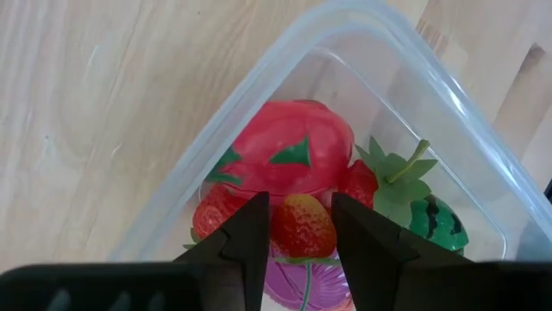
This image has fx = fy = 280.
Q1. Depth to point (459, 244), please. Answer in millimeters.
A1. 138mm.

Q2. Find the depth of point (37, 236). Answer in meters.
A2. Somewhere near 0.138m.

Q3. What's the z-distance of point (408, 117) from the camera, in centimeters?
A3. Around 18.5cm.

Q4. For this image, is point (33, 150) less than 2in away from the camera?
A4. nope

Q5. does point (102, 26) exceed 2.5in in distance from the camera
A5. yep

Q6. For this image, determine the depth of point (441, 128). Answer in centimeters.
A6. The camera is 19.4cm from point (441, 128).

